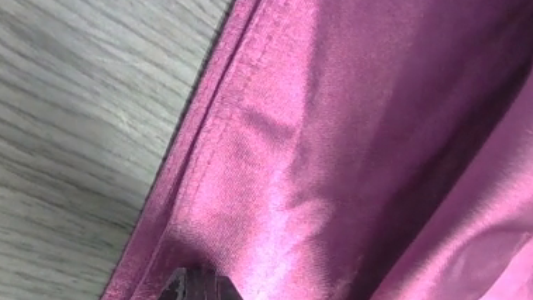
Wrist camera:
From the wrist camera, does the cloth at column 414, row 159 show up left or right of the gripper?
right
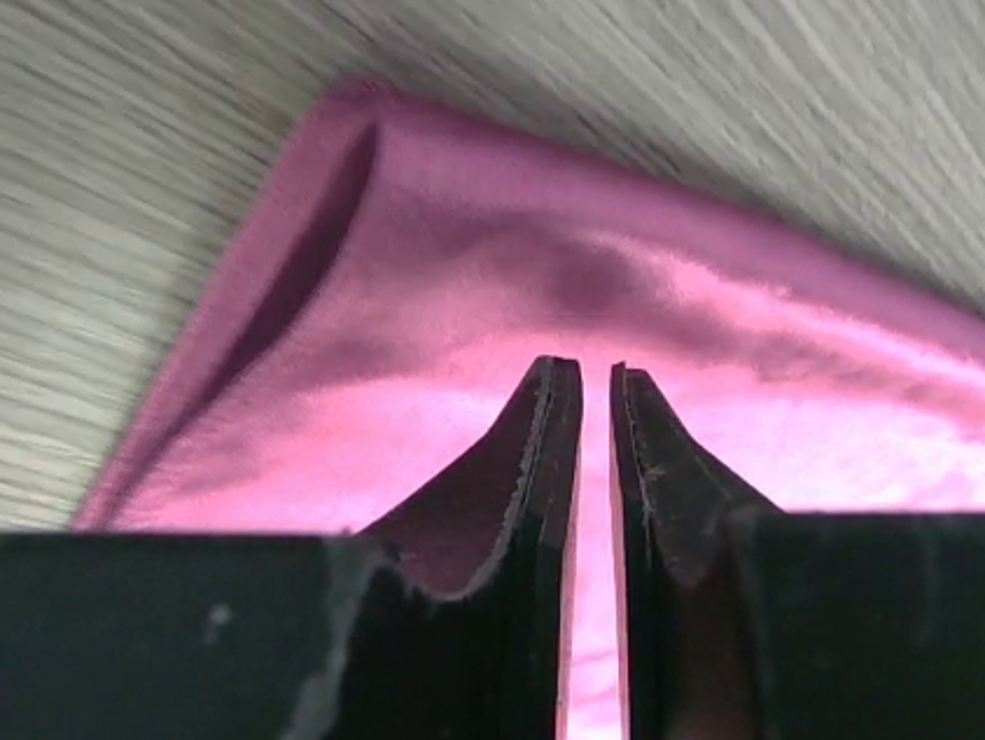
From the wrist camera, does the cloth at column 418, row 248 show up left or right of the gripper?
left
